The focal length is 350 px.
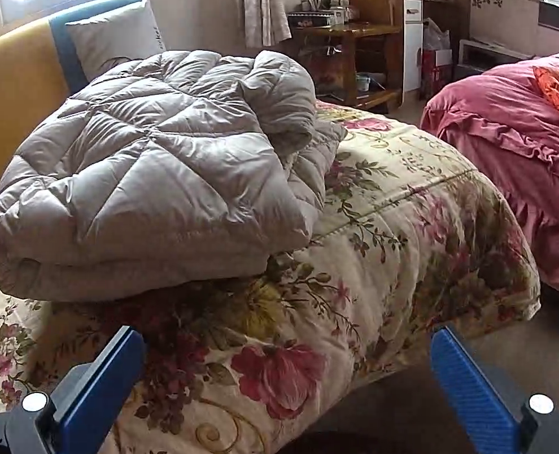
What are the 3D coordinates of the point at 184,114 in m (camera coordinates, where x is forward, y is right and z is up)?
(0.312, -0.091, 0.108)

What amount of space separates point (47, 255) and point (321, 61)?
6.446 ft

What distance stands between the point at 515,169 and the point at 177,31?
1593mm

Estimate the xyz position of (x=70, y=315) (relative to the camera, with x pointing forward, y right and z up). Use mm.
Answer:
(265, -188, -78)

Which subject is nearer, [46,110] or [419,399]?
[419,399]

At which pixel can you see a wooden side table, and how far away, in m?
(353,47), 1.700 m

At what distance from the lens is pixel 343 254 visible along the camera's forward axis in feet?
1.046

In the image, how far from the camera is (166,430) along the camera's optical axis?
0.190 m

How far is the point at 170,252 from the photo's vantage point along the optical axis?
0.238 metres

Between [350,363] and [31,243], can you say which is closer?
[31,243]

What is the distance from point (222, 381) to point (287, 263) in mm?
117

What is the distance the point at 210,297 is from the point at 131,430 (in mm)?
124

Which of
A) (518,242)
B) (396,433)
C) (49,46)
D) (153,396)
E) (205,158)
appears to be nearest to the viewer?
(153,396)

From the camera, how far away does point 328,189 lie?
37.4 centimetres

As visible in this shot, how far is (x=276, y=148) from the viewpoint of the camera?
32.5cm

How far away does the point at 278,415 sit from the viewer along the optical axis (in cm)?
22.5

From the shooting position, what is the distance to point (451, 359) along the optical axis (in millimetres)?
92

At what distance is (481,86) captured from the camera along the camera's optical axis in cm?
79.0
